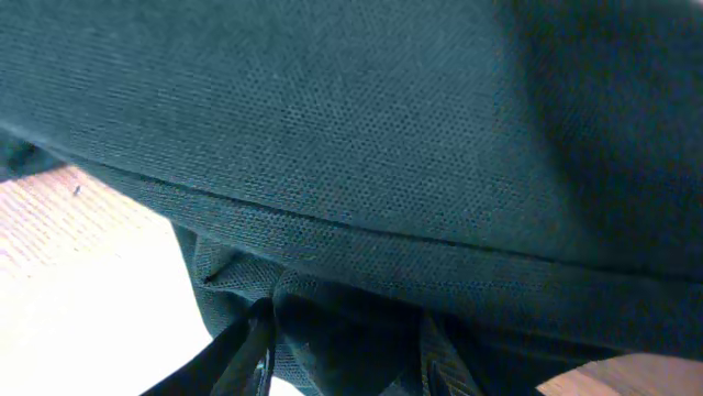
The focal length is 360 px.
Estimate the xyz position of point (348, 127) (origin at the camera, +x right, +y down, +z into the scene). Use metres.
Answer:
(0.000, -0.016, 0.082)

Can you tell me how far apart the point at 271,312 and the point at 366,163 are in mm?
46

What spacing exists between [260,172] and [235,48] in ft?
0.099

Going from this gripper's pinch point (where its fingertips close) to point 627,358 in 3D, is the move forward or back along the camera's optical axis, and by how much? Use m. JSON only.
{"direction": "forward", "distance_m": 0.027}

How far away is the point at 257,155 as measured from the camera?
0.259 ft

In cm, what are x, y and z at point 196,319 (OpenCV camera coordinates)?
(-6.5, 5.3, 15.2)

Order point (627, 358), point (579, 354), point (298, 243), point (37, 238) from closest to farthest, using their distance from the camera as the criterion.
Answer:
point (298, 243)
point (579, 354)
point (627, 358)
point (37, 238)

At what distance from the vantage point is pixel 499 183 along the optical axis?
83 mm

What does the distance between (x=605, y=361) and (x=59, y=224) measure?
0.237m

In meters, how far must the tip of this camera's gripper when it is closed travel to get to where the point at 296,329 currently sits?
0.016

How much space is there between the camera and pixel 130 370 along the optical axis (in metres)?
0.155

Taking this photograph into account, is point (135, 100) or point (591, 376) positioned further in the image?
point (591, 376)

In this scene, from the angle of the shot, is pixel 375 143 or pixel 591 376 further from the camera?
pixel 591 376

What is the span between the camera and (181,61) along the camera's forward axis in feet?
0.266

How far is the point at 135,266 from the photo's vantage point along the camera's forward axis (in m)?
0.159

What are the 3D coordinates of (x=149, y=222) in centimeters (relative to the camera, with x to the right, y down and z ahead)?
(-9.0, 1.2, 16.1)

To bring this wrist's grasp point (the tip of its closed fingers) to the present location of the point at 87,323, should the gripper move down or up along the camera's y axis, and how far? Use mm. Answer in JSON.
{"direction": "down", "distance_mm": 23}

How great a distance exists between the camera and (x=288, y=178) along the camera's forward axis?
0.079 m

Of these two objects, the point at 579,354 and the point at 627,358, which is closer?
the point at 579,354

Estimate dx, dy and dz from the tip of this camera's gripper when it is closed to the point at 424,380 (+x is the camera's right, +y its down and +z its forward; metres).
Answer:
(0.021, 0.015, 0.002)

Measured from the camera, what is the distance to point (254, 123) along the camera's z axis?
8.0 cm

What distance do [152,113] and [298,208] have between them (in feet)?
0.130

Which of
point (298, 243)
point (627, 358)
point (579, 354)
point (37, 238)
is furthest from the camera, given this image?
point (37, 238)

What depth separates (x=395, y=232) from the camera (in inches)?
3.15

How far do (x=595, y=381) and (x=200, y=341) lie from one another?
0.496 feet

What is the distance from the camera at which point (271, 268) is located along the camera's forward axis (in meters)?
0.105

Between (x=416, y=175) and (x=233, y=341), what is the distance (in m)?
0.052
